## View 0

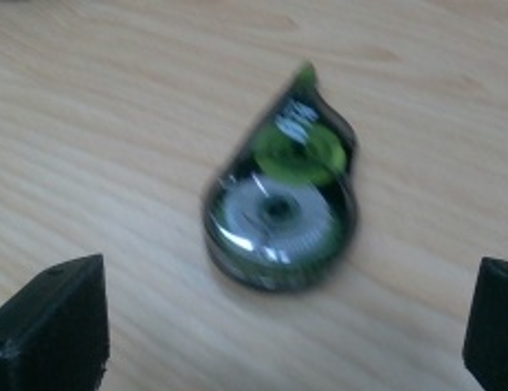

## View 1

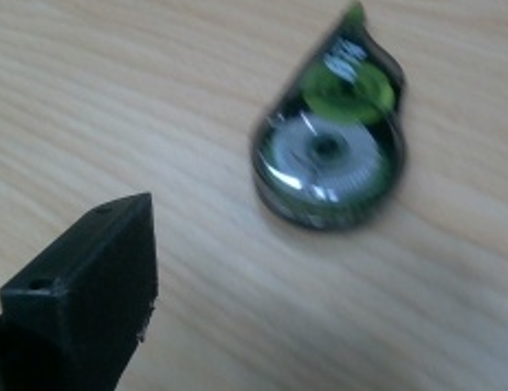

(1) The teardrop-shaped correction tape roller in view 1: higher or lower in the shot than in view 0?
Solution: higher
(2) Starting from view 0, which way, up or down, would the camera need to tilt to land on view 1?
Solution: down
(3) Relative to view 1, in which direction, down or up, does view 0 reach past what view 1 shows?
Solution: up
